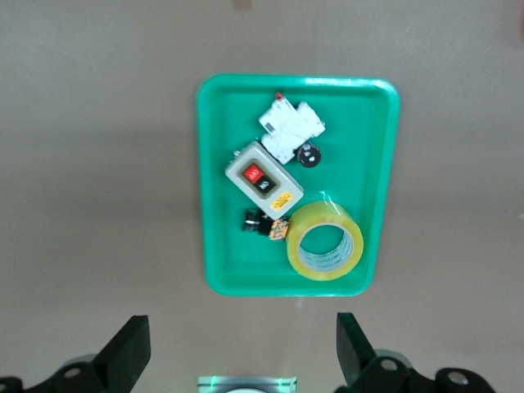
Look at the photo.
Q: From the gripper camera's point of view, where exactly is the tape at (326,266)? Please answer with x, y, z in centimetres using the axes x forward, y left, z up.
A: (48.4, -9.4, -10.1)
